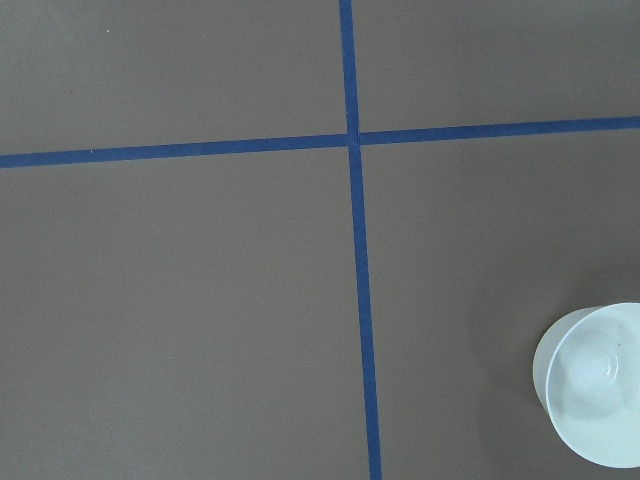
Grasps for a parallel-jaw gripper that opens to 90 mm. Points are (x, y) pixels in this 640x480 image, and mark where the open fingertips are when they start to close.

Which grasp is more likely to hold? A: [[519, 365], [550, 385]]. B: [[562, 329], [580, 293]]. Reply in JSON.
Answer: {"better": "A", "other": "slips"}

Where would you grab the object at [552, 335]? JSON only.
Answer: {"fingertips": [[516, 328], [568, 349]]}

